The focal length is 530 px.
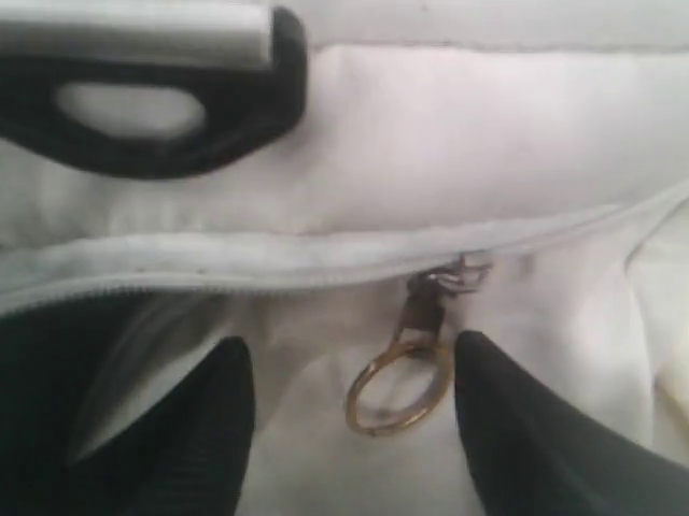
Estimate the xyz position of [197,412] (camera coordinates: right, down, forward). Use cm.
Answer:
(-2.4, 2.9, 8.7)

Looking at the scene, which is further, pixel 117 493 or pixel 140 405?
pixel 140 405

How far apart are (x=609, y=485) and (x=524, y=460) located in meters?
0.017

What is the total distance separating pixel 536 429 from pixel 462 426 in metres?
0.038

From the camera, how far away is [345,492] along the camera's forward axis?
132 millimetres

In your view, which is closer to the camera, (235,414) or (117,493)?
(117,493)

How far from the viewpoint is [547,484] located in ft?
0.229

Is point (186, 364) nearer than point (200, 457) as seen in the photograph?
No

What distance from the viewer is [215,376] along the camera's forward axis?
0.322 ft

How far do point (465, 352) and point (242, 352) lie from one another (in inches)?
1.80

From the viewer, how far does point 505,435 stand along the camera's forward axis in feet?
0.288

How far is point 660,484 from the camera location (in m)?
0.062

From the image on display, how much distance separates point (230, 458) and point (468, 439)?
4.8 centimetres

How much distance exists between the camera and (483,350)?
105mm

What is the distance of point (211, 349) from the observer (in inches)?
4.44

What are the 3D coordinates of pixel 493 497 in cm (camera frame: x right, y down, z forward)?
(2.7, 4.7, 9.6)

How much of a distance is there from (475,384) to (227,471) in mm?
49

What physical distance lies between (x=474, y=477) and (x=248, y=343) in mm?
58

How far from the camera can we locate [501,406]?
8.9 cm

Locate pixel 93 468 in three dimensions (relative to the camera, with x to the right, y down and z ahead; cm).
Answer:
(-3.3, 3.1, 7.2)

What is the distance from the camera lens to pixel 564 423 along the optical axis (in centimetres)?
8.0
